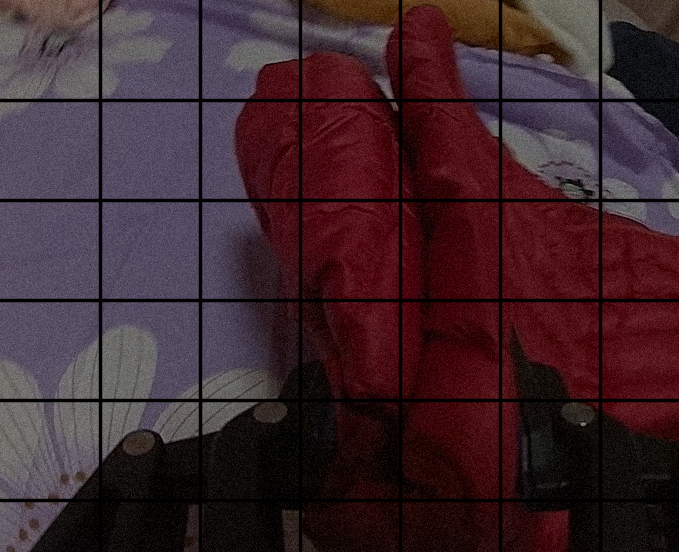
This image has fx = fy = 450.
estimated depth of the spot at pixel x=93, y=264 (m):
0.261
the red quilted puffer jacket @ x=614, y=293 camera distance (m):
0.264
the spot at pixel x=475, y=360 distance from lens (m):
0.083
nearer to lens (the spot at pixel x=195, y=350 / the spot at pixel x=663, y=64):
spot at pixel x=195, y=350
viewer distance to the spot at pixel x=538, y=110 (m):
0.484
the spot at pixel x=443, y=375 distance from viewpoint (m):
0.083
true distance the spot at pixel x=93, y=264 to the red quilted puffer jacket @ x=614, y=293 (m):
0.341
